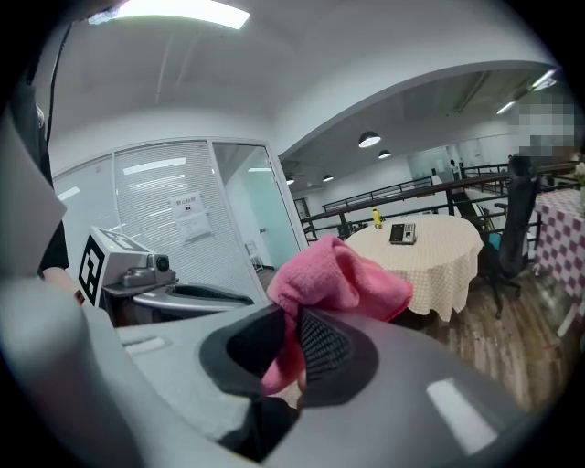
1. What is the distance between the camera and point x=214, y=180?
It's 146 centimetres away.
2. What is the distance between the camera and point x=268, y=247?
It's 296 centimetres away.
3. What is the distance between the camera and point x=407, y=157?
It's 479 centimetres away.
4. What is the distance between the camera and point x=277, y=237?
It's 262 centimetres away.
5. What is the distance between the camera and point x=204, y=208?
It's 135 centimetres away.
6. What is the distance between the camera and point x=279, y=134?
It's 209 centimetres away.
